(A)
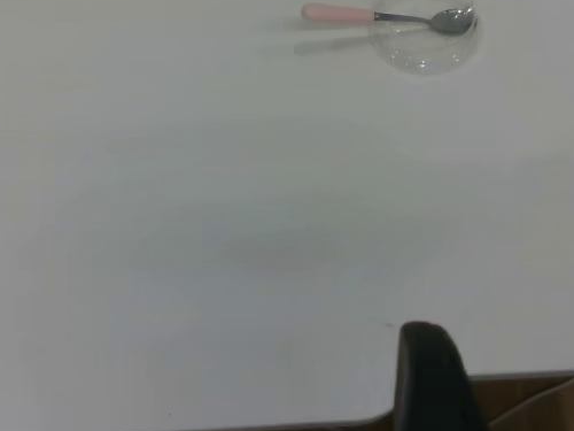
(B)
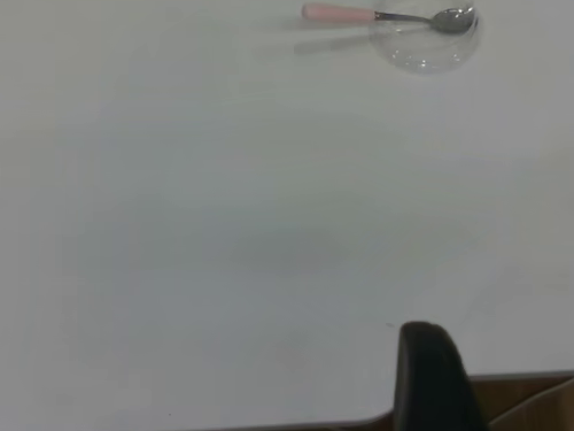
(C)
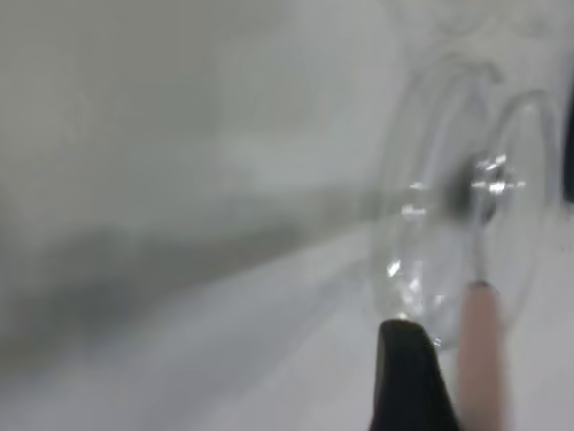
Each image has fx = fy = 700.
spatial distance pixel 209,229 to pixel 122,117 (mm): 31
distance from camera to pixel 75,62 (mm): 98
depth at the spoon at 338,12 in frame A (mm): 553
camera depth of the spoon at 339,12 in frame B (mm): 548
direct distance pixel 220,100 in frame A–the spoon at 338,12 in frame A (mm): 115
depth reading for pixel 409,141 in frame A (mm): 530
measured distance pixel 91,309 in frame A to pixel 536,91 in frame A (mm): 369
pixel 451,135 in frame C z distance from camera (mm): 223
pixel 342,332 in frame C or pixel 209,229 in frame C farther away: pixel 342,332 in frame C
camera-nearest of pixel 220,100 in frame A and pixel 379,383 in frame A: pixel 379,383 in frame A
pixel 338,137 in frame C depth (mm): 164
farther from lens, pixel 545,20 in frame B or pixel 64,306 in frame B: pixel 545,20 in frame B
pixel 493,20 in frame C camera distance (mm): 236
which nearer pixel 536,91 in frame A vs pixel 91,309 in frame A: pixel 91,309 in frame A
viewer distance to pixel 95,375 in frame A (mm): 457
